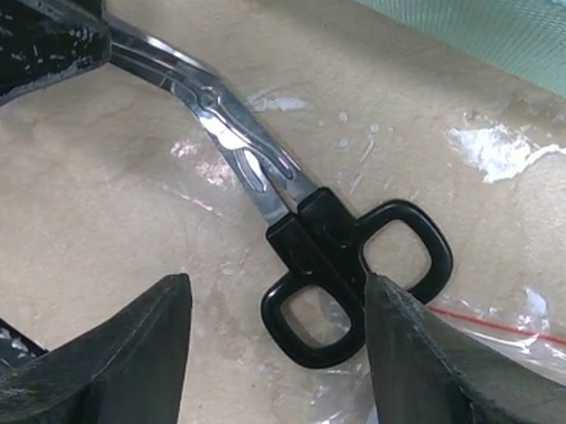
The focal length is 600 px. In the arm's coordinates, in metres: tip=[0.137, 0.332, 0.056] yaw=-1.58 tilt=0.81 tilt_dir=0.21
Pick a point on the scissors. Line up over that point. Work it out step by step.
Scissors: pixel (315, 232)
Spot straight below the gripper: (305, 264)
Error right in the image ≈ 0.003 m
Error up in the image ≈ 0.010 m
Image right, in the arm's axes = (cos(yaw), sin(yaw)) = (cos(-1.58), sin(-1.58)) = (-0.009, -1.000)
Image up, in the arm's axes = (-sin(yaw), cos(yaw)) = (1.000, -0.009)
Move = error right × image right + error up × image up = 0.003 × (-0.009, -1.000) + 0.010 × (1.000, -0.009) = (0.010, -0.003) m
Goal = tip + move = (0.137, 0.332) + (0.010, -0.003) = (0.147, 0.329) m
Length of the move = √(0.010² + (-0.003)²) = 0.010 m
Lined up before the move (within 0.02 m)? 0.010 < 0.02, so yes
